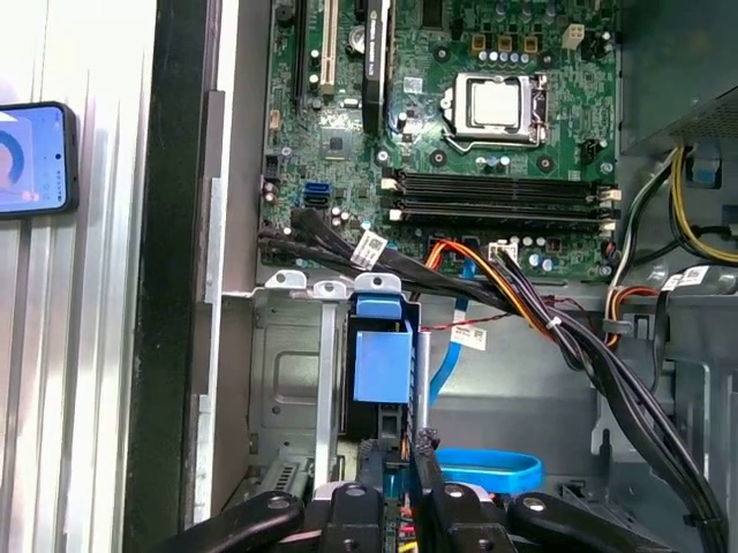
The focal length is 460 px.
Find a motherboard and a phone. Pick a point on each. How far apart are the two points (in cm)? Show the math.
Motherboard: pixel (429, 121), depth: about 31.6 cm
Phone: pixel (39, 175), depth: about 31.4 cm
Difference across the image: about 27.3 cm
Depth difference = 31.6 - 31.4 = 0.2 cm
Straight-line distance = sqrt(difference across the image^2 + depth difference^2) = sqrt(27.3^2 + 0.2^2) = 27.3 cm
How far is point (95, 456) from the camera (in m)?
0.322
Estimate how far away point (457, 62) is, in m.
0.318
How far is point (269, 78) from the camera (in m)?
0.316
